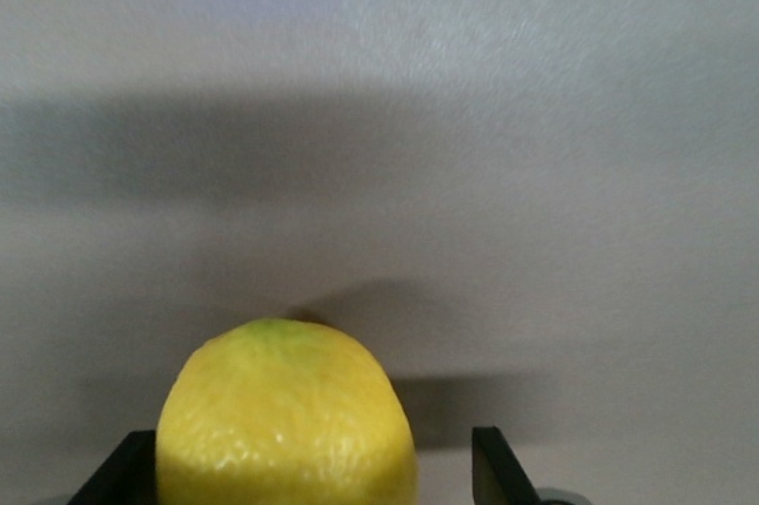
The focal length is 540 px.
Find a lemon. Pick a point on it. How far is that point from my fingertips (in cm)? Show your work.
Where the fingertips would meet: at (316, 436), depth ≈ 16.4 cm
Lemon: at (285, 454), depth ≈ 11.4 cm
Ahead = object depth − fingertip depth = 11.4 − 16.4 = -5.0 cm
Right of the fingertips ≈ -0.3 cm
Down from the fingertips ≈ -1.4 cm
Distance = √(ahead² + right² + down²) = √((-5.0)² + (-0.3)² + (-1.4)²) = 5.2 cm
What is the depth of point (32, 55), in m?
0.14
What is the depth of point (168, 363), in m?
0.16
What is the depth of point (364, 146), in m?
0.14
